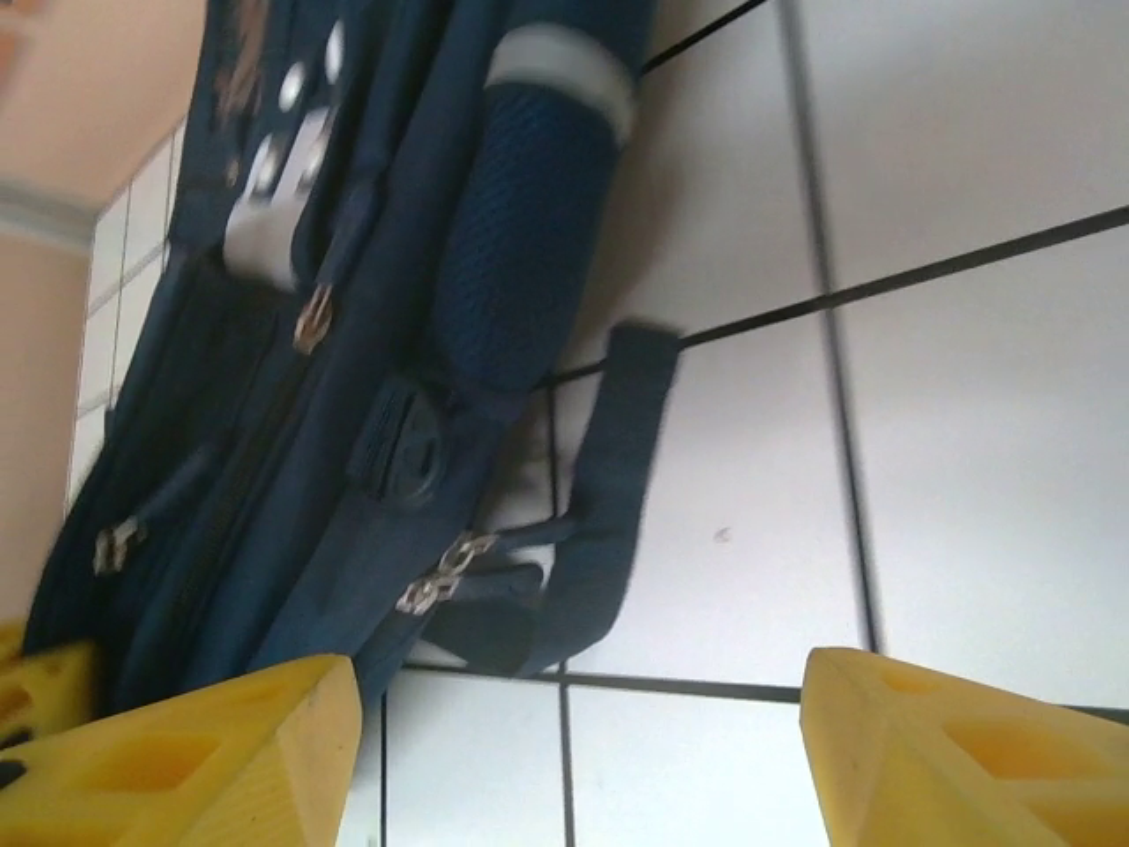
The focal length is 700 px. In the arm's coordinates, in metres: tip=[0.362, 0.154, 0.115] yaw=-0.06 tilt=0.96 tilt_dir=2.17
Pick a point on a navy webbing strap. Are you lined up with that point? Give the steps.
Navy webbing strap: at (507, 636)
Spot straight below the gripper: (859, 644)
Error right in the picture ≈ -0.098 m
Error up in the picture ≈ 0.002 m
Picture right, in the arm's axes = (cos(yaw), sin(yaw)) = (cos(-0.06), sin(-0.06)) = (0.998, -0.060)
Picture up, in the arm's axes = (-sin(yaw), cos(yaw)) = (0.060, 0.998)
Move = error right × picture right + error up × picture up = -0.098 × (0.998, -0.060) + 0.002 × (0.060, 0.998) = (-0.098, 0.008) m
New position = tip + move = (0.362, 0.154) + (-0.098, 0.008) = (0.264, 0.162) m
Length of the move = √((-0.098)² + 0.008²) = 0.098 m
Lined up (within 0.02 m)? 0.098 ≥ 0.02, so no
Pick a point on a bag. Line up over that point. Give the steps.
Bag: at (397, 166)
Spot straight below the gripper: (859, 644)
Error right in the picture ≈ -0.076 m
Error up in the picture ≈ 0.125 m
Picture right, in the arm's axes = (cos(yaw), sin(yaw)) = (cos(-0.06), sin(-0.06)) = (0.998, -0.060)
Picture up, in the arm's axes = (-sin(yaw), cos(yaw)) = (0.060, 0.998)
Move = error right × picture right + error up × picture up = -0.076 × (0.998, -0.060) + 0.125 × (0.060, 0.998) = (-0.068, 0.129) m
New position = tip + move = (0.362, 0.154) + (-0.068, 0.129) = (0.294, 0.283) m
Length of the move = √((-0.068)² + 0.129²) = 0.146 m
Lined up to begin with (within 0.02 m)? 0.146 ≥ 0.02, so no
